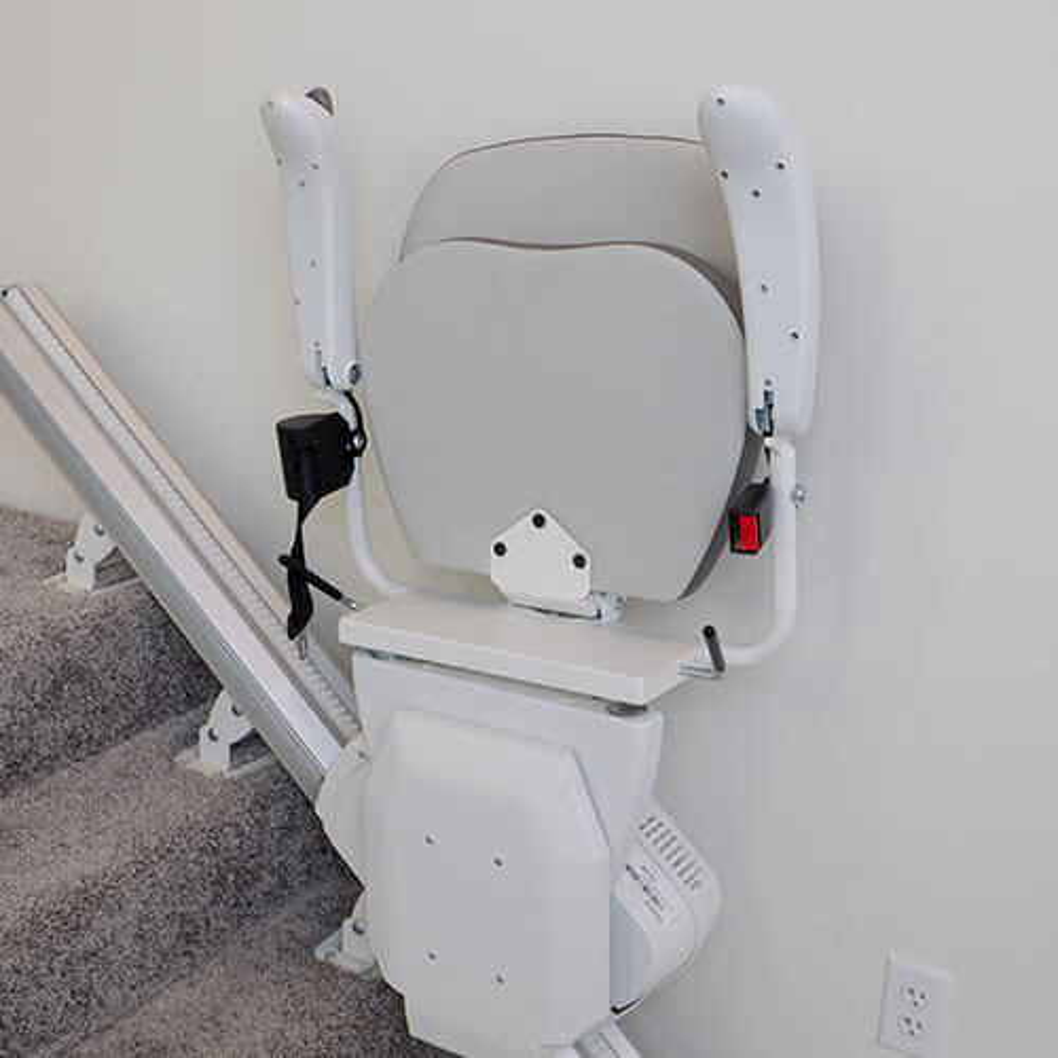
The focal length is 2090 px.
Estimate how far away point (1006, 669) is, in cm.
221.3
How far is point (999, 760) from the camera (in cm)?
223.5
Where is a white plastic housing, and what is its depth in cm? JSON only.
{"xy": [771, 246], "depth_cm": 203.1}
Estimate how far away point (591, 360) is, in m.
2.166
